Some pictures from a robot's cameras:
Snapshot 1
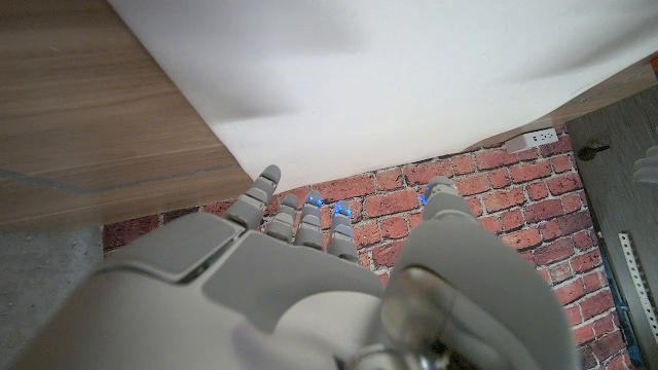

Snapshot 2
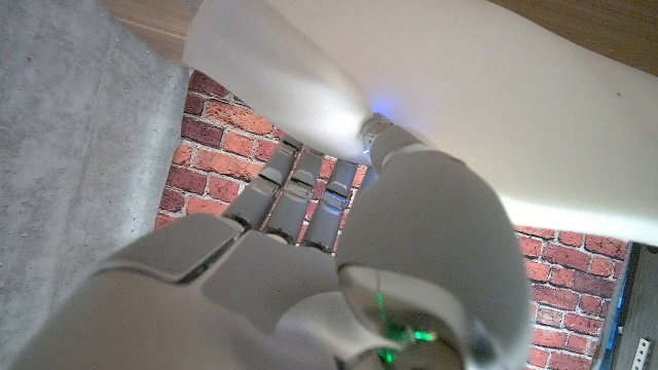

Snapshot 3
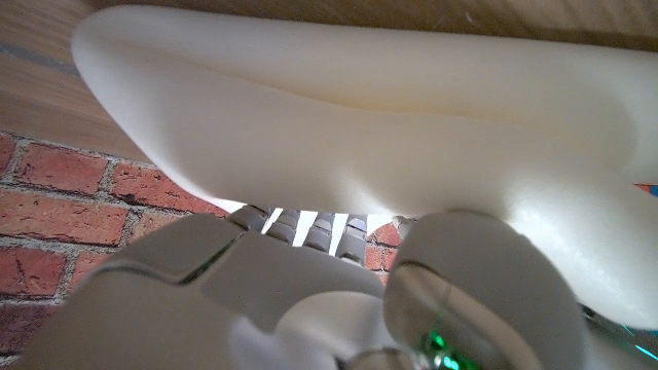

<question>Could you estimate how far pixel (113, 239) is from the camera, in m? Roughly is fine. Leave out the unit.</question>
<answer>0.37</answer>
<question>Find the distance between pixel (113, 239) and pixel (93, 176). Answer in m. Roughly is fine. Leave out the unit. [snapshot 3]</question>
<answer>0.10</answer>
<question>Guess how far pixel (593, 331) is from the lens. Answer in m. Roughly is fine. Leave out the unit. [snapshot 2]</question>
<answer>0.82</answer>
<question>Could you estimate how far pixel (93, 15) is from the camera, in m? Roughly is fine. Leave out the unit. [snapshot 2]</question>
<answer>0.46</answer>
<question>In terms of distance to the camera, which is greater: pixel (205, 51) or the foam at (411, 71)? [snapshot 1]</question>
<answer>foam at (411, 71)</answer>
